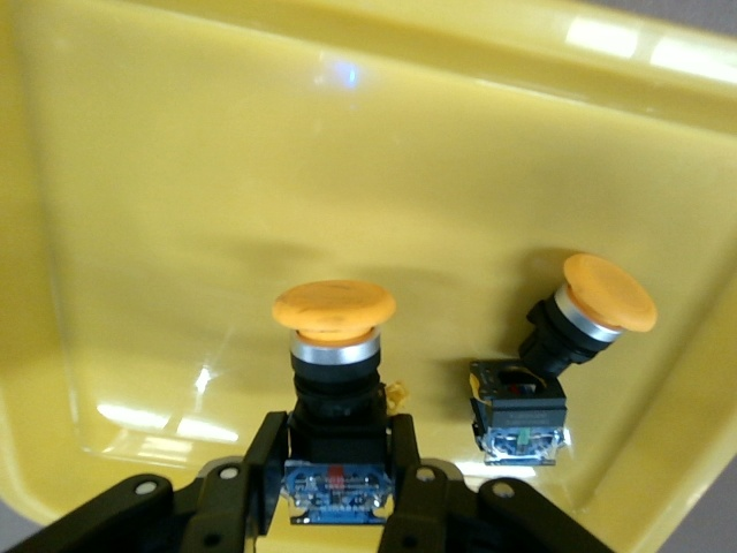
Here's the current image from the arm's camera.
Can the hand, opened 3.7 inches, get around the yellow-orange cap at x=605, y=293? Yes.
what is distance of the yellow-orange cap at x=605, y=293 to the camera Approx. 6.4 inches.
